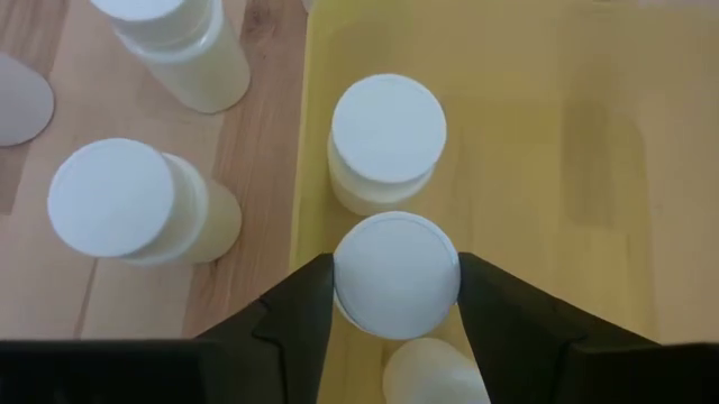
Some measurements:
Q: Looking at this photo, what's the depth of the bottle @ [175, 33]?
A: about 12.4cm
Q: What distance is the cap @ [396, 254] from the camera at?
A: about 10.3cm
Q: Please say if the bottle @ [175, 33] is on the left or right of the tool.
A: left
